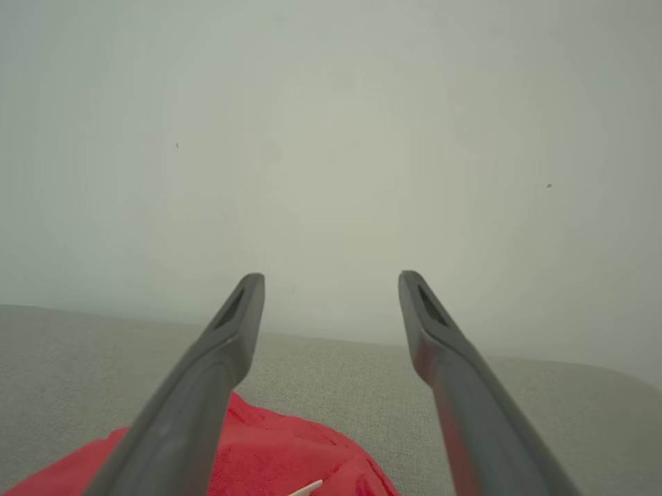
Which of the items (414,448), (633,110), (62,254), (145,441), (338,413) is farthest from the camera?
(62,254)

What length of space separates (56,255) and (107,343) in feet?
1.206

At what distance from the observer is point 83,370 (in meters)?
0.368

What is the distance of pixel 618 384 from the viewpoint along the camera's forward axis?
36.7cm

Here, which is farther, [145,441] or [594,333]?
[594,333]

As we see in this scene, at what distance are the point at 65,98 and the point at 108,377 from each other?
49.8 cm

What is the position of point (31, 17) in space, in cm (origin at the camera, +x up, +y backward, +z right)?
(37.7, -56.9, -48.9)

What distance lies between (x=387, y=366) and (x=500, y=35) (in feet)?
1.453

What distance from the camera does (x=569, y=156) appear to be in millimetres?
452

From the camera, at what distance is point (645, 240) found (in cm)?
45.2

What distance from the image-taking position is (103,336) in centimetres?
44.6

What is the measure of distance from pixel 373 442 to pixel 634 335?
0.478 metres

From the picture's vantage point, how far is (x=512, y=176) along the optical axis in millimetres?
473

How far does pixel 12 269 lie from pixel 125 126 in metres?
0.425

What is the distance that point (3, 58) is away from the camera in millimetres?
597

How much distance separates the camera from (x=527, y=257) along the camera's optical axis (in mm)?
491

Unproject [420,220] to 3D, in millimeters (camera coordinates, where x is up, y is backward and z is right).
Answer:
(42, -512, 136)

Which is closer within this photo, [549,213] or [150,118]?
[549,213]

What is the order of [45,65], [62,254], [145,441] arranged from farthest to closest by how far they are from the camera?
[62,254], [45,65], [145,441]

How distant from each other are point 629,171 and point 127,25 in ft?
2.483

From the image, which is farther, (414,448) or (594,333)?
(594,333)

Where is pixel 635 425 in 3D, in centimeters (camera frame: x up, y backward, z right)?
(-17.5, -29.9, 30.1)

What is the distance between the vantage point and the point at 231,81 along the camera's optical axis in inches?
20.68
